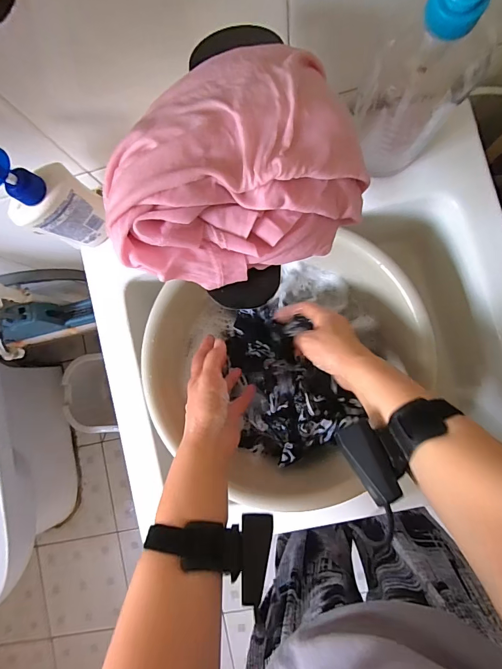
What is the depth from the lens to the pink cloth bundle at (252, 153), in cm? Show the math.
Edges: (104, 176), (369, 176)
True size parallel to the image plane ≈ 14.6 cm
Apparent size = 369 − 104 = 265 px
Focal length ≈ 370 px
Depth = focal length × true size / apparent size = 370 × 14.6 / 265 = 20.4 cm
